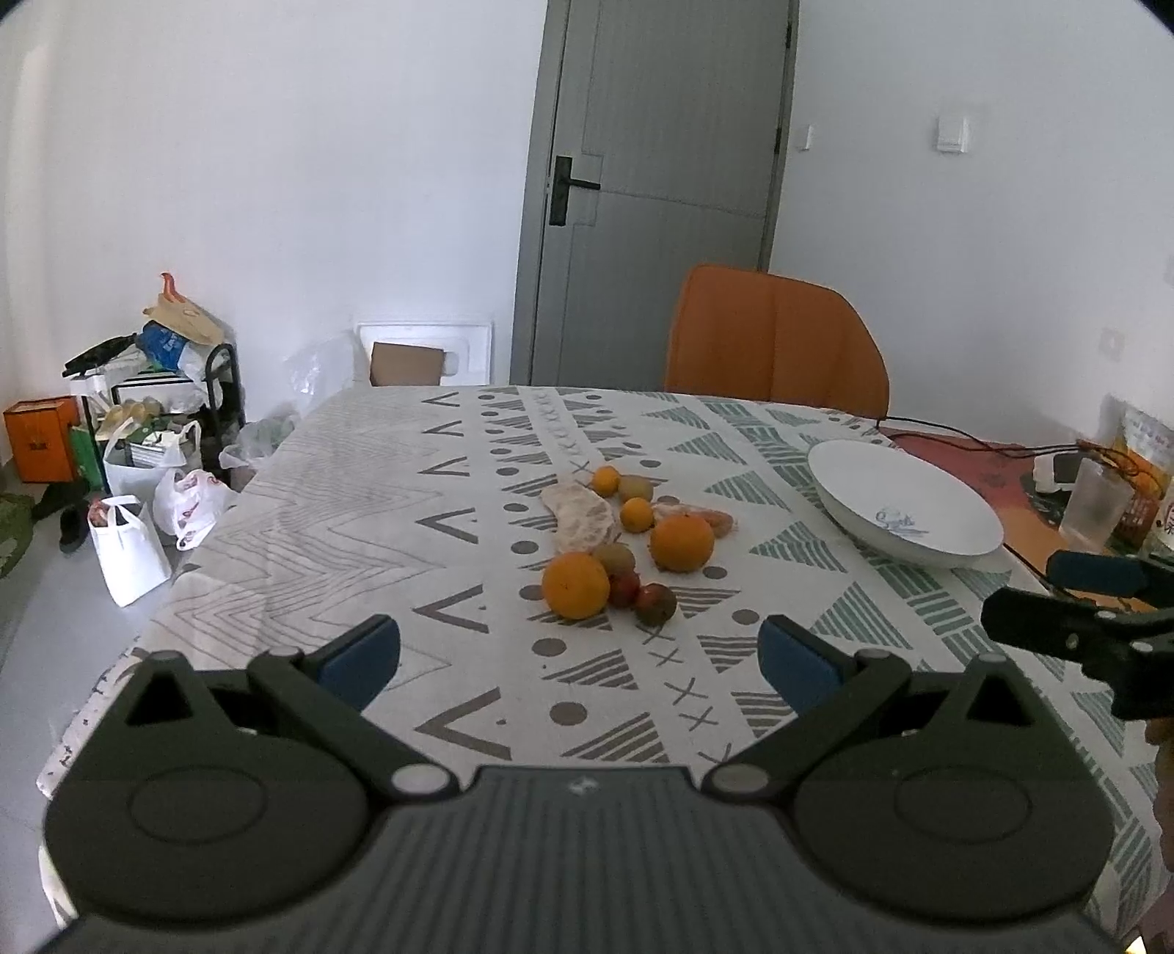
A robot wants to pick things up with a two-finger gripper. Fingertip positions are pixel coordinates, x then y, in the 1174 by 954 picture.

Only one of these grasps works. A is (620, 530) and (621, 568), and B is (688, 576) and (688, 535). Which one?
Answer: B

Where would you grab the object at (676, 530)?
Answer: [[632, 546], [726, 558]]

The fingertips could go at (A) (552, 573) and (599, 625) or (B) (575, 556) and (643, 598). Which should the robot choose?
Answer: A

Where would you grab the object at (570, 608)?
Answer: [[536, 578], [606, 625]]

